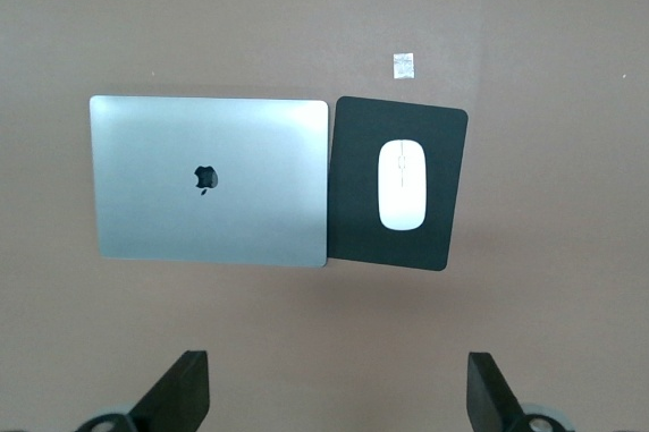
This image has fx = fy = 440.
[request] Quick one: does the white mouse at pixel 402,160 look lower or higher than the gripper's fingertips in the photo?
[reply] In the photo, the white mouse at pixel 402,160 appears higher than the gripper's fingertips.
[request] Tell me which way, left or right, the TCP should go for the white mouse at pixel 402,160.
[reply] The white mouse at pixel 402,160? right.
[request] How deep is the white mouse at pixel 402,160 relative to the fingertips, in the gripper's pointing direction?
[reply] Something like 391 millimetres.
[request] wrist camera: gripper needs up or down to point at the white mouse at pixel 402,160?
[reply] Go up to aim at the white mouse at pixel 402,160.
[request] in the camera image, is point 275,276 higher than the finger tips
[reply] Yes.
